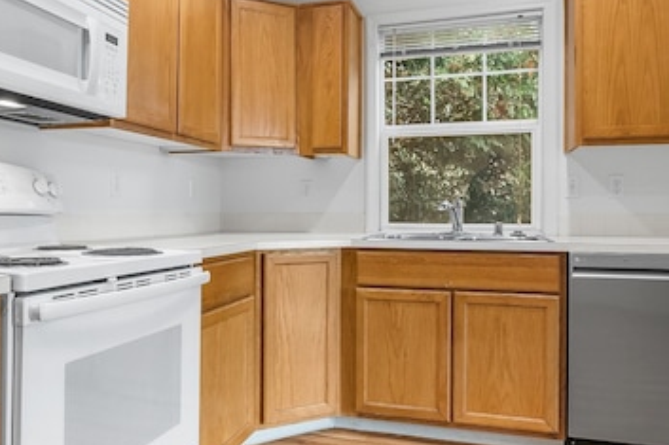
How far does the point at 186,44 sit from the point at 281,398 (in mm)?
1621

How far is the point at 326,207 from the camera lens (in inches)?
141

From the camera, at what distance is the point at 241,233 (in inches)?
141

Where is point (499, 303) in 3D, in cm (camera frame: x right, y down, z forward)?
(71, 35, 275)

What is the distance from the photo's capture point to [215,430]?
2.28m

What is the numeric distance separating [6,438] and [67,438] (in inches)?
6.2

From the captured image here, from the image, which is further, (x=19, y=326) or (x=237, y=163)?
(x=237, y=163)

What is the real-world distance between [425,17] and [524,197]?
3.69 feet

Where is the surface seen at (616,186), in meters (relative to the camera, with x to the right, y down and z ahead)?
(1.41, -0.18, 3.22)

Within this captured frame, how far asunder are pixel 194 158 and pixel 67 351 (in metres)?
2.09

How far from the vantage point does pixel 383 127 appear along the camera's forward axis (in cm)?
356

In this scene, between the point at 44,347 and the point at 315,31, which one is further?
the point at 315,31

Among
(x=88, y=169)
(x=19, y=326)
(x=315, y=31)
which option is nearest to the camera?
(x=19, y=326)

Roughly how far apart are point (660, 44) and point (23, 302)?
110 inches

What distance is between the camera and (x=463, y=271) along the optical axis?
2.80m

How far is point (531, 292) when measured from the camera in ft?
8.96

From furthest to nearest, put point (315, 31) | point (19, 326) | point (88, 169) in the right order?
point (315, 31)
point (88, 169)
point (19, 326)

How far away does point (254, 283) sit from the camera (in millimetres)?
2661

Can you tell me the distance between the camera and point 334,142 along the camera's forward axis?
3.25m

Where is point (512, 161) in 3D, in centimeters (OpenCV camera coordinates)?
(95, -33, 341)

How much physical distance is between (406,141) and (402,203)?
0.36 metres

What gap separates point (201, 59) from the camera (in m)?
2.76

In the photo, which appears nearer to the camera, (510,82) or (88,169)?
(88,169)
